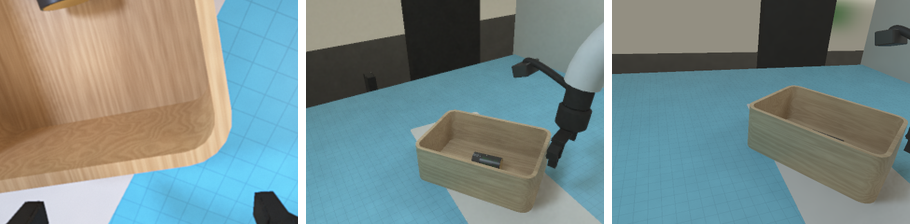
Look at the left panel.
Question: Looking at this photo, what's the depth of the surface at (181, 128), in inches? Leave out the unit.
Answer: 6.1

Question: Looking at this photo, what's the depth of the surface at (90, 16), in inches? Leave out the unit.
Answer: 7.6

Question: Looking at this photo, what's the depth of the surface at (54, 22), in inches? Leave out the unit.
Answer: 7.8

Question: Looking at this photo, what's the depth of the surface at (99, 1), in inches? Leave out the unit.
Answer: 7.5

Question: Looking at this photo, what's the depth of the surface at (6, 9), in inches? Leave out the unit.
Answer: 7.9

